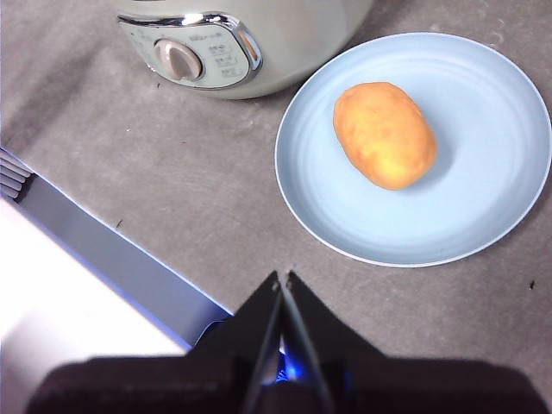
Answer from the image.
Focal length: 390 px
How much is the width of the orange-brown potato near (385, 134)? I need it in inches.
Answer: 2.3 inches
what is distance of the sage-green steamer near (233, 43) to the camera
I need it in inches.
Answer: 11.5 inches
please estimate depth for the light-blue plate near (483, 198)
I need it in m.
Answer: 0.284 metres
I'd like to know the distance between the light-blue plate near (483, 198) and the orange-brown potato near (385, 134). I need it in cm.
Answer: 8.9 centimetres
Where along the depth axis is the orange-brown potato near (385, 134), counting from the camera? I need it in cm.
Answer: 26.6 centimetres
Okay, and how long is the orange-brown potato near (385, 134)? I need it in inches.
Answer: 3.3 inches
